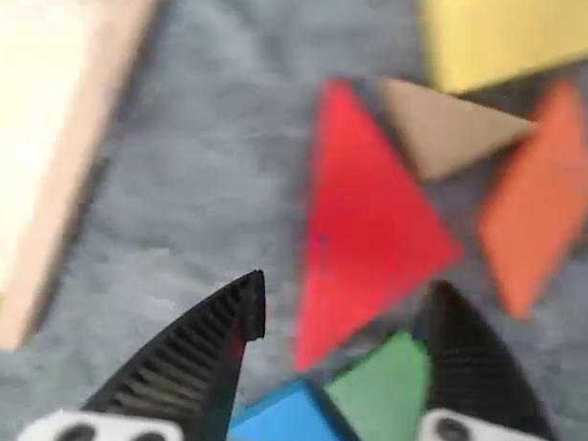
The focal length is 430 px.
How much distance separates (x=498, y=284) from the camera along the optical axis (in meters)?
0.14

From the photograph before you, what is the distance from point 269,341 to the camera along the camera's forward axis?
0.15m

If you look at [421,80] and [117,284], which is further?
[117,284]

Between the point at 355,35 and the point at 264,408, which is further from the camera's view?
the point at 264,408

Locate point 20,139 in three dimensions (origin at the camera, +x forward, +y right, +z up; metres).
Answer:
(0.133, -0.084, 0.025)

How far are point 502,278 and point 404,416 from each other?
2.33 inches

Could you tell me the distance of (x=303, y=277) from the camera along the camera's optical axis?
0.15 metres

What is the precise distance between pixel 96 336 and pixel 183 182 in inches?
2.58

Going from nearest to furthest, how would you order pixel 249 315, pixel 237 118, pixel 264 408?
pixel 249 315 < pixel 237 118 < pixel 264 408

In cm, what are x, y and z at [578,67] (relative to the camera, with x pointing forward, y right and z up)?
(12.6, 8.5, 4.5)

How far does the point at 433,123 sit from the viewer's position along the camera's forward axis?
124 mm

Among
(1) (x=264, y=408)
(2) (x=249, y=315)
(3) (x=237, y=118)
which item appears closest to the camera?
(2) (x=249, y=315)

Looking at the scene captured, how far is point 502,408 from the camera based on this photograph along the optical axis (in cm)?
7.8

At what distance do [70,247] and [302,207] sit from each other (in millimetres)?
78

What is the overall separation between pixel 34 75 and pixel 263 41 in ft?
0.22

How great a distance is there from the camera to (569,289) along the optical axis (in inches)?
5.75

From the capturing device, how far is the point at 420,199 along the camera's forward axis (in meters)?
0.13

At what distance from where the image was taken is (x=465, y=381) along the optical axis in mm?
84

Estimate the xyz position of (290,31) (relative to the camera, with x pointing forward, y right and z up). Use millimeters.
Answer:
(124, -1, 54)

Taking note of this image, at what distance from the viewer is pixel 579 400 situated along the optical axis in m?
0.16

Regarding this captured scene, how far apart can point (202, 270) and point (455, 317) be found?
0.271ft

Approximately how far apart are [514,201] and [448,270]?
3.1cm
